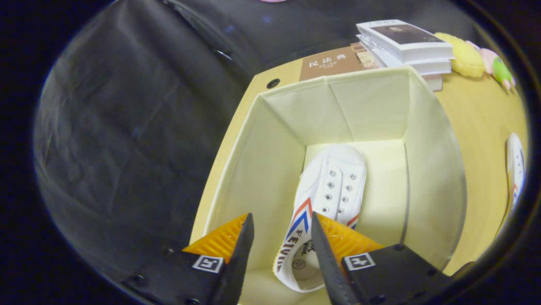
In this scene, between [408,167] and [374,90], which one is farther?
[408,167]

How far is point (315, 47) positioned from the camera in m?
0.611

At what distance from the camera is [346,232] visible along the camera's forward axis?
0.099 metres

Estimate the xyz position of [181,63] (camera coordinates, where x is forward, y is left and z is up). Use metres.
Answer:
(0.552, 0.388, 0.425)

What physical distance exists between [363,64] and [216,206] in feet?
1.439

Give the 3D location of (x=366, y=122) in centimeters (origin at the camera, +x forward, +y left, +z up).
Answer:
(20.2, -13.1, 4.7)

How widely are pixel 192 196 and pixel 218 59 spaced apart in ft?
2.361

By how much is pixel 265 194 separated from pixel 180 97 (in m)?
0.601

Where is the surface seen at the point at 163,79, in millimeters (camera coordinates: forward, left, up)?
(510, 431, 325)

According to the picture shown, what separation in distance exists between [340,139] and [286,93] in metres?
0.132

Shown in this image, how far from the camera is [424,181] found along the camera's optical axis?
0.120 m

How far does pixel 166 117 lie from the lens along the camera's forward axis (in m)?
0.544

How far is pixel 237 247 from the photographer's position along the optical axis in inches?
3.50

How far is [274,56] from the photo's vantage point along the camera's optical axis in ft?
2.270

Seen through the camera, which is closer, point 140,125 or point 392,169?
point 392,169

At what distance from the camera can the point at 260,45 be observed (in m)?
0.647

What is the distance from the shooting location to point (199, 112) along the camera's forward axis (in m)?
0.646

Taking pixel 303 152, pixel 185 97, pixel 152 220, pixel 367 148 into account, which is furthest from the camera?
pixel 185 97

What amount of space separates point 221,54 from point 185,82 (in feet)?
0.881

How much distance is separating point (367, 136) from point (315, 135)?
86 millimetres

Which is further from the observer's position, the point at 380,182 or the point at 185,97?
the point at 185,97

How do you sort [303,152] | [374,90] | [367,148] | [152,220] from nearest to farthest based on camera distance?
[374,90]
[367,148]
[303,152]
[152,220]

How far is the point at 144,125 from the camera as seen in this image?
484 millimetres
